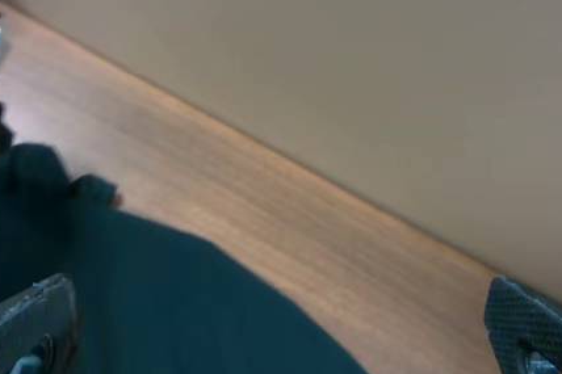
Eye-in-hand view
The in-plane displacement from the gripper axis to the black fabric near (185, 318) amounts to 11 cm left and 28 cm down.
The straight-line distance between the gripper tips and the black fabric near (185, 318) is 40 cm.
